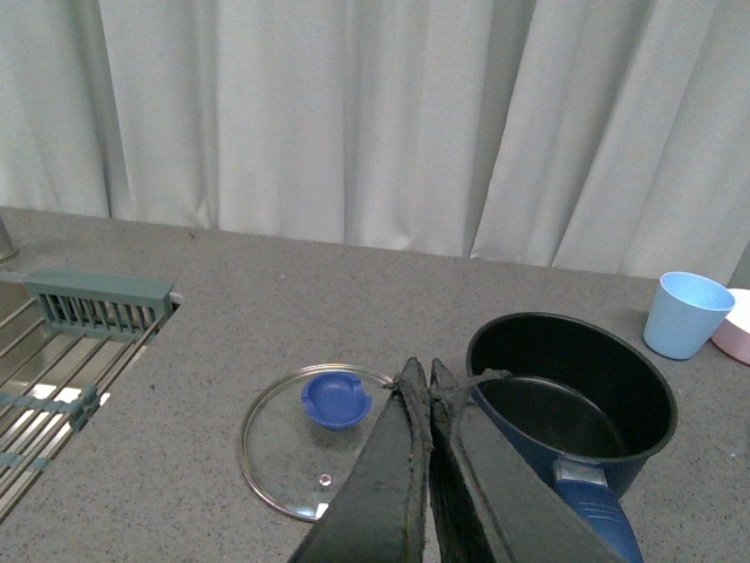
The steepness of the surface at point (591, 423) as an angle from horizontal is 10°.
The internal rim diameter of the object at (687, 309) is 6.8 centimeters.
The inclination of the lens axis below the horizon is 33°.
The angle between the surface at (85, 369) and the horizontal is 5°.
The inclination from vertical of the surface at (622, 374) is 3°.
